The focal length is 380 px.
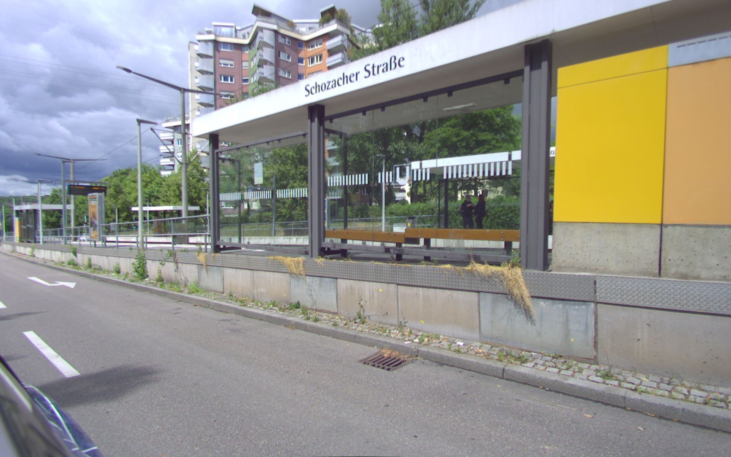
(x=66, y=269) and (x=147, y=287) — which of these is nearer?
(x=147, y=287)

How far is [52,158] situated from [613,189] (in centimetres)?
5194

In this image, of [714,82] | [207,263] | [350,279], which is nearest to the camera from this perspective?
[714,82]

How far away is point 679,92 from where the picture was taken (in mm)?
3322

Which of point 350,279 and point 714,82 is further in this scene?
point 350,279

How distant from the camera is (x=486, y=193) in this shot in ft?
52.3

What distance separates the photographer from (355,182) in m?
5.95

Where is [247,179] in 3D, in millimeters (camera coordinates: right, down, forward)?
(-14750, -6110, 49811)

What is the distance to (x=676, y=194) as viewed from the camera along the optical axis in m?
3.33

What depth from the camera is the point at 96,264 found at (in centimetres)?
1498

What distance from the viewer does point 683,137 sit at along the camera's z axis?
3288 mm

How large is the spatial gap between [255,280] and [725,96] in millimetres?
7024

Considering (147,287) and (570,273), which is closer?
(570,273)

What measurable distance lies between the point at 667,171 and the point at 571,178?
30.1 inches

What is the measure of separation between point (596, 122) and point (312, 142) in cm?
417

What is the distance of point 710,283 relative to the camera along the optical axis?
3144 millimetres

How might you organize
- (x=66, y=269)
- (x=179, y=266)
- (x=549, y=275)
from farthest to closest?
(x=66, y=269), (x=179, y=266), (x=549, y=275)

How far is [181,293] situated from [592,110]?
8564mm

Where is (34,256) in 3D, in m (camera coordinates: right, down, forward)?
(-21.56, 1.91, 25.16)

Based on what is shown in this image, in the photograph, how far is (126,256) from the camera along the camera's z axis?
1259 centimetres

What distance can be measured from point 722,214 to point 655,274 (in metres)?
0.67

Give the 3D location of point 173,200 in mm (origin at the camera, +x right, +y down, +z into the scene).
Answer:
(-24625, -3492, 50255)

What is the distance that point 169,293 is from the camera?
355 inches
